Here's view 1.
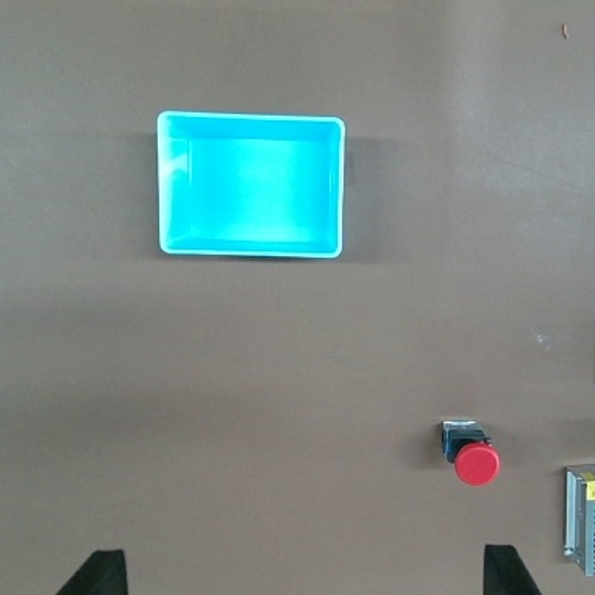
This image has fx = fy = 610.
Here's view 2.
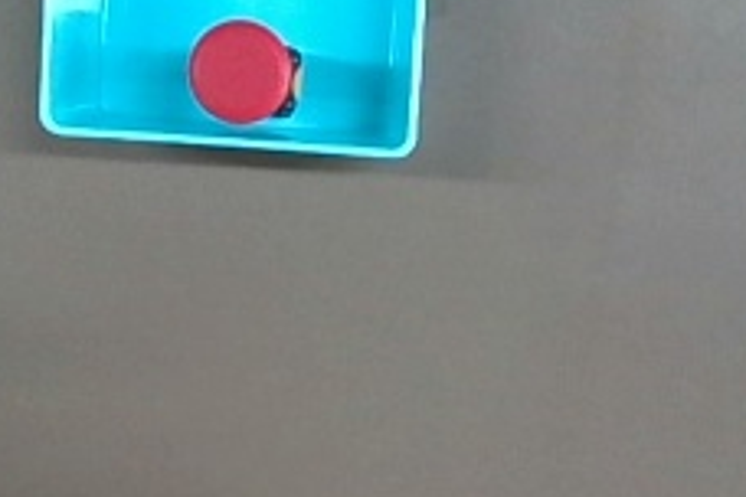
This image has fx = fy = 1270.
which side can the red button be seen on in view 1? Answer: right
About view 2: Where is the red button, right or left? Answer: left
